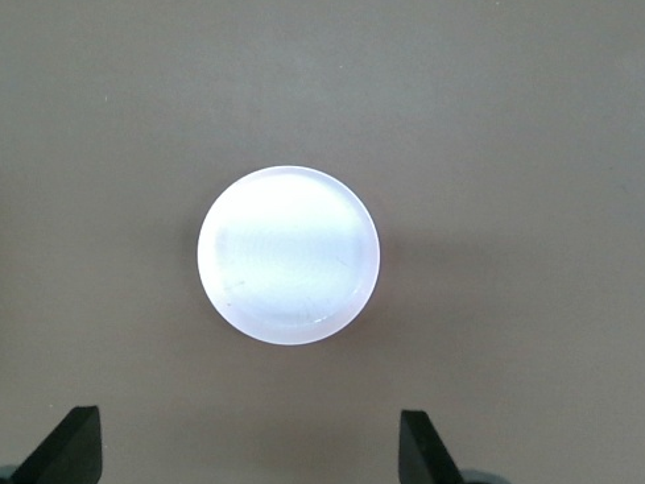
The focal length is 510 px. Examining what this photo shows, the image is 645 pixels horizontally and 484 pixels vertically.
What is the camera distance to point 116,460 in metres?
0.57

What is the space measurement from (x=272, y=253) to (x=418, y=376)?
0.674ft

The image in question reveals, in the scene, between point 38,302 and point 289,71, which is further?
point 38,302

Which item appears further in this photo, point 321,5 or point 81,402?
point 81,402

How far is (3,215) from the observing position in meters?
0.52

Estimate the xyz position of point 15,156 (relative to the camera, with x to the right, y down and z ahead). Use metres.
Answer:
(-0.325, -0.091, 0.515)

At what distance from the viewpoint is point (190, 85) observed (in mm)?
506

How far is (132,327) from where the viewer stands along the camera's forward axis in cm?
54.5

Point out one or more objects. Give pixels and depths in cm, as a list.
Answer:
- pale pink plate (288, 253): 53.1 cm

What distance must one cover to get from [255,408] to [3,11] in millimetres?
492

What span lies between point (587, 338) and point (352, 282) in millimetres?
254

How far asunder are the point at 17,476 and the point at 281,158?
0.43 m

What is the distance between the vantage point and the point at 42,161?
51.6cm

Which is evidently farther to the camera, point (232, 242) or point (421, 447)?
point (232, 242)

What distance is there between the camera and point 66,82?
19.82 inches

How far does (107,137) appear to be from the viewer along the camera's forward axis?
51.3 centimetres

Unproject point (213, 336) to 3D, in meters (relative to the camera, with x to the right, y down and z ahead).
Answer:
(-0.119, 0.103, 0.548)

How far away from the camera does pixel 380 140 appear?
0.52m
